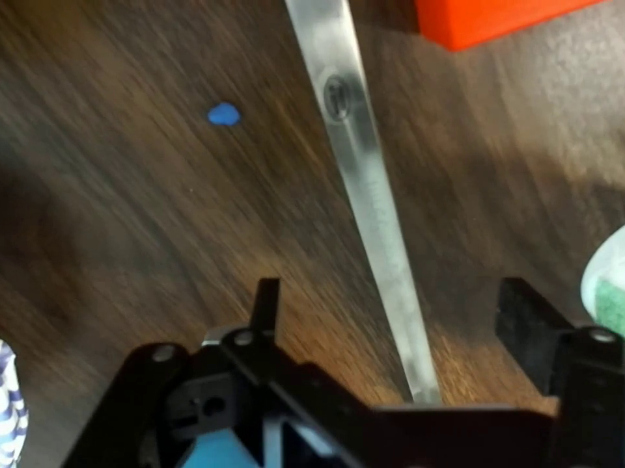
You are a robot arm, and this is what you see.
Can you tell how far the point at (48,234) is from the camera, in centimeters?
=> about 17 centimeters
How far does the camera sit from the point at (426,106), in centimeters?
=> about 16 centimeters
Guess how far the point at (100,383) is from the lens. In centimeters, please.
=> about 20 centimeters
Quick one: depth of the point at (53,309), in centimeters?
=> about 18 centimeters
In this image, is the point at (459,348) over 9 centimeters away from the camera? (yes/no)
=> yes
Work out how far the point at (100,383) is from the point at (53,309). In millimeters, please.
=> about 42 millimeters
